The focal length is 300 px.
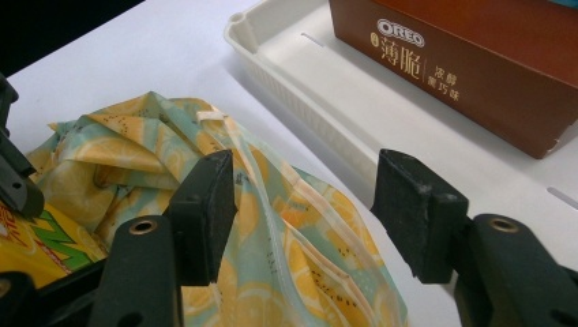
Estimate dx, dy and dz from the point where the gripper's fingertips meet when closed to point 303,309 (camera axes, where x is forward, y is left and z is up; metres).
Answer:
(0.003, 0.003, -0.049)

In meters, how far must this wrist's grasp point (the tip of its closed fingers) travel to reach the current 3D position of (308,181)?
0.063

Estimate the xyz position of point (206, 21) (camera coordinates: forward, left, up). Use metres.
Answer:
(0.356, 0.098, 0.173)

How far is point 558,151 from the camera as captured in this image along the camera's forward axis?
6.62 inches

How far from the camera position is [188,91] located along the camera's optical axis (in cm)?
28.9

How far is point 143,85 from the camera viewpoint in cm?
31.6

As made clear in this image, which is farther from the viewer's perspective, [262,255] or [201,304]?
[201,304]

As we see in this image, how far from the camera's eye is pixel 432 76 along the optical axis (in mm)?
196

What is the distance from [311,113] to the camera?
0.194 metres

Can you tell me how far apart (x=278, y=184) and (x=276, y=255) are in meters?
0.058

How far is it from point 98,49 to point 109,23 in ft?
0.202

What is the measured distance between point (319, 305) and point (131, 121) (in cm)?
16.2

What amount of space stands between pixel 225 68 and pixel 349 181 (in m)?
0.180

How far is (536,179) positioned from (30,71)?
559 millimetres

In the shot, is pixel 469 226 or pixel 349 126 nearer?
pixel 469 226

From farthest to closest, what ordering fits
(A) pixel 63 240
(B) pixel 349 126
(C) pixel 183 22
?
(C) pixel 183 22 > (B) pixel 349 126 > (A) pixel 63 240

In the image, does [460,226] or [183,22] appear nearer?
[460,226]

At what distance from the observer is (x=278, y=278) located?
0.113 metres

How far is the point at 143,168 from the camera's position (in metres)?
0.197

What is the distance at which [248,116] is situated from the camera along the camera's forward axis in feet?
0.818

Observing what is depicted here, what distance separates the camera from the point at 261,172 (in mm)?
181

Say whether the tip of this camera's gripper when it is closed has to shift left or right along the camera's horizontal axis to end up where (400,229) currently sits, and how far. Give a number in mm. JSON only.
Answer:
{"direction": "right", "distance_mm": 24}

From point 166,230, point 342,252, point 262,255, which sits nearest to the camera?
point 166,230

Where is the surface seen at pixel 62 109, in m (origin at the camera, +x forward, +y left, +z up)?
(0.331, 0.254, 0.062)

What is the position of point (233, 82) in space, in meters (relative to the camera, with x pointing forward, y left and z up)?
(0.279, 0.051, 0.077)

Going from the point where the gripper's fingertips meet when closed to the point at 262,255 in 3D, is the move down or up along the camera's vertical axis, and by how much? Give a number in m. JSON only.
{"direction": "down", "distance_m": 0.026}

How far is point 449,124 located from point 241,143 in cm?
13.8
